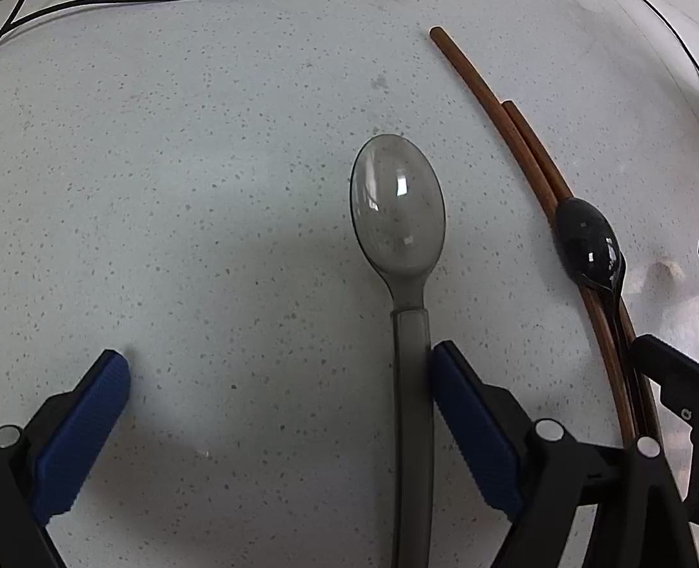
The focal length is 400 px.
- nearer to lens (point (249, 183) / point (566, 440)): Point (566, 440).
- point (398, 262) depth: 11.6 centimetres.
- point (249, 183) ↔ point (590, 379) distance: 15.0 centimetres.
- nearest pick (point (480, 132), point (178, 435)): Point (178, 435).
